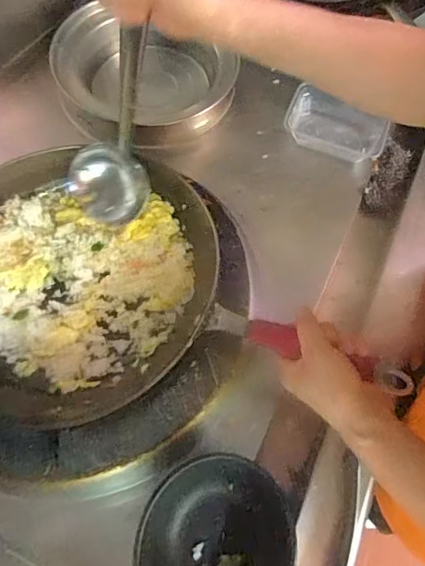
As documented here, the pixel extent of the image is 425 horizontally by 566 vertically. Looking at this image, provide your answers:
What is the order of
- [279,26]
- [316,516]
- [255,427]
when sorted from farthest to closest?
[255,427], [316,516], [279,26]

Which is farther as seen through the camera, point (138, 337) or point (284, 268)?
point (284, 268)

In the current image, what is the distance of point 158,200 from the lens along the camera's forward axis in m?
0.60

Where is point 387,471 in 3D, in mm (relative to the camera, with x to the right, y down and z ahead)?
(135, 139, 362)

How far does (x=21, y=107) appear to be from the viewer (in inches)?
30.15

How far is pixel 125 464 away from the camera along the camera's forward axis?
1.769 ft

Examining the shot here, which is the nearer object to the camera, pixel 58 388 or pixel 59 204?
pixel 58 388

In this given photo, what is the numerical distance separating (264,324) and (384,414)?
13.7 cm

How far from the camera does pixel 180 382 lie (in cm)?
51.8

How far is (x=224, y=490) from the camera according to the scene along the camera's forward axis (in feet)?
1.84

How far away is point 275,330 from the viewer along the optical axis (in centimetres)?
46.3

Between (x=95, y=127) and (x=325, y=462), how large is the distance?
57.4 centimetres

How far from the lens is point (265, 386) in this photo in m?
0.61

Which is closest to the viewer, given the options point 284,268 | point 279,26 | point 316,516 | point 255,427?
point 279,26

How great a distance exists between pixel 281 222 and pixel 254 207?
0.05 m

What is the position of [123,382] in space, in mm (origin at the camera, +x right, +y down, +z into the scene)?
(-93, 101, 534)

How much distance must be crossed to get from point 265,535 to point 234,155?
1.711ft

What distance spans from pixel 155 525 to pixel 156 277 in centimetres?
26.0

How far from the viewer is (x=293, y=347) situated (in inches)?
17.77

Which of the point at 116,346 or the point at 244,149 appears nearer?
the point at 116,346

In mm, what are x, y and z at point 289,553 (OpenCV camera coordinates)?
(86, 274, 532)

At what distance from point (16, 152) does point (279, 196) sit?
0.45m

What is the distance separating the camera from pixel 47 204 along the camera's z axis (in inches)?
23.90
